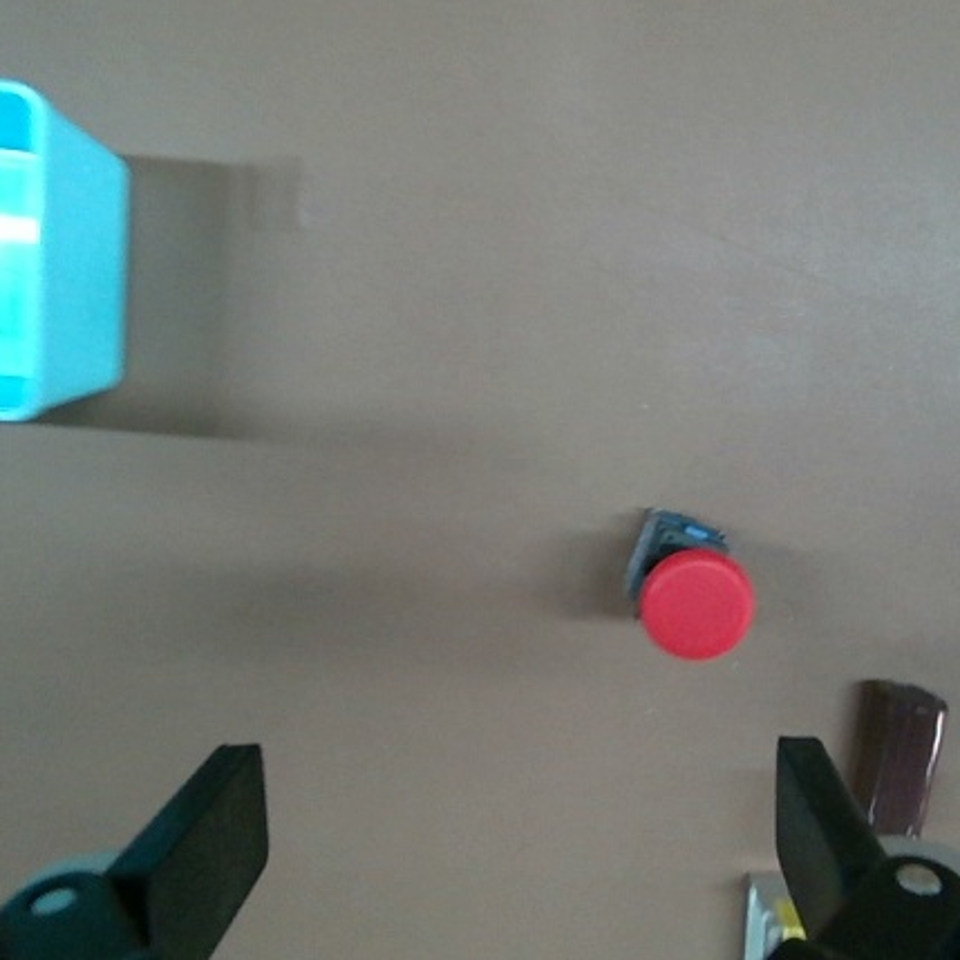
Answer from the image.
fingertip plane to the red button	143 mm
the red button lateral position vs fingertips	52 mm right
